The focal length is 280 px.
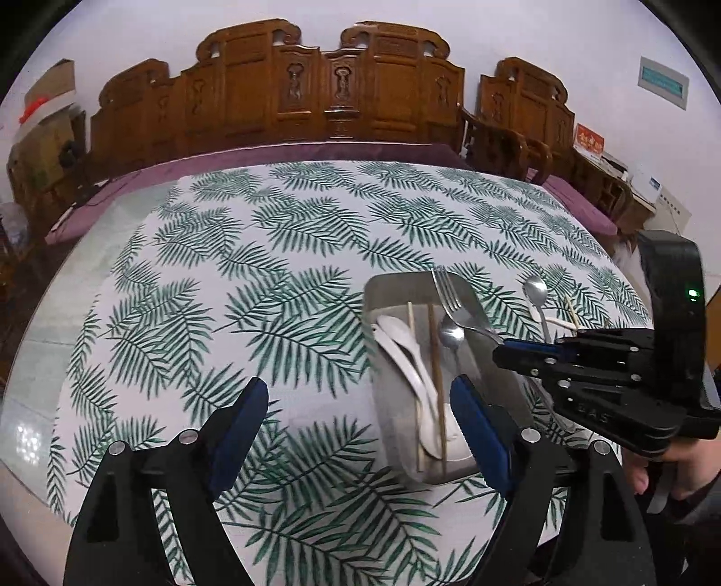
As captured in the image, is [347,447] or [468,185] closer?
[347,447]

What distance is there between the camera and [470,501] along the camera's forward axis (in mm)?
189

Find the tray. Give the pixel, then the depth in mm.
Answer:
[388,406], 249 mm

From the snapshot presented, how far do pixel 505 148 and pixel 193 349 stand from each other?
1075 millimetres

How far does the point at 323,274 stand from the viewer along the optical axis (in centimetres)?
36.1

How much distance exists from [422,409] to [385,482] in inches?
2.93

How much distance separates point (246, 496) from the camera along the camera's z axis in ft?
0.597

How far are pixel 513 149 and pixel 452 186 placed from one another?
1.410ft

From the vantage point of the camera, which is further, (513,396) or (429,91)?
(429,91)

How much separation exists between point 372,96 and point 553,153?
1.107 m

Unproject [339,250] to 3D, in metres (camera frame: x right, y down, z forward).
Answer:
(-0.029, -0.082, 0.397)

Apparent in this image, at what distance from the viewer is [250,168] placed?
0.601 metres

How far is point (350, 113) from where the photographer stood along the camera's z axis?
1.053 m

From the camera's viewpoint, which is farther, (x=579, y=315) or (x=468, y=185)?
(x=468, y=185)

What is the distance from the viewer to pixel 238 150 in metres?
1.022

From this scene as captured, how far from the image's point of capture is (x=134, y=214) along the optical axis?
1.546 ft

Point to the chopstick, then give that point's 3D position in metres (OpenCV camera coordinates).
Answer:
[436,361], at (0.080, 0.057, 0.279)

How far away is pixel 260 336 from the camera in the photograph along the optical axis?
29.2cm

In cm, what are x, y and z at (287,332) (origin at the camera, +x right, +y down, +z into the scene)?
(-8.1, 2.9, 29.9)
